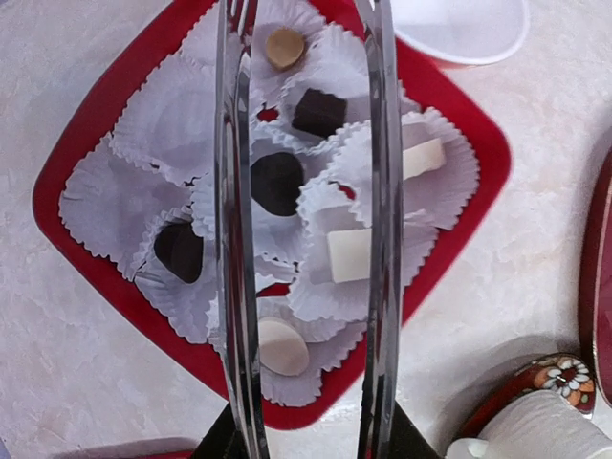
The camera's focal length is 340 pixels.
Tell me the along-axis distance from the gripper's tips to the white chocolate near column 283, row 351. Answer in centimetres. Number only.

6.8

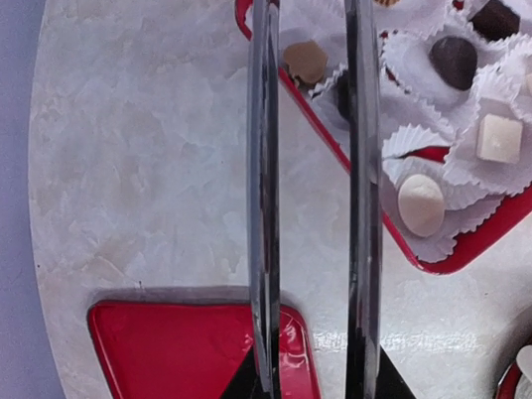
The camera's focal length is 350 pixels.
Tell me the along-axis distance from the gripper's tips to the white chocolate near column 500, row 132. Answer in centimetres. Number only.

12.1

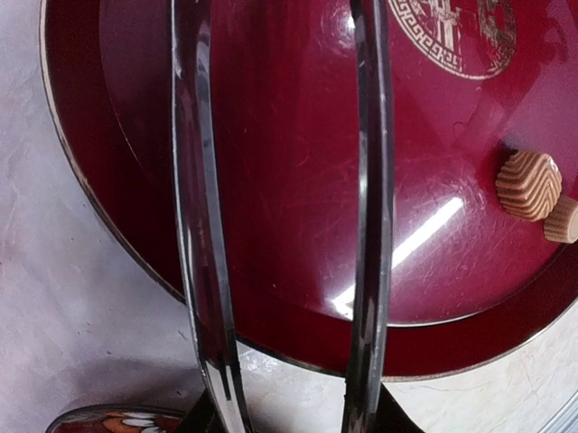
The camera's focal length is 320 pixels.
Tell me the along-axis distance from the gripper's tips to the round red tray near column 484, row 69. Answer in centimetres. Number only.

5.9

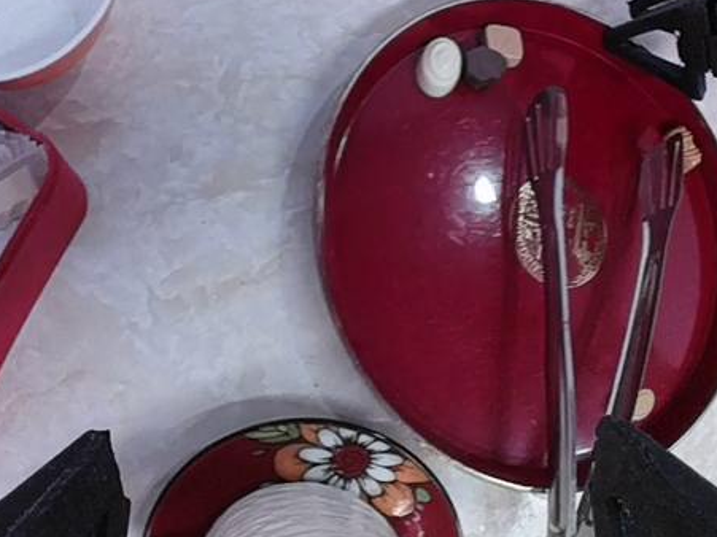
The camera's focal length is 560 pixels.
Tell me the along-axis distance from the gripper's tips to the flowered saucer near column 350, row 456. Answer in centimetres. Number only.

10.7

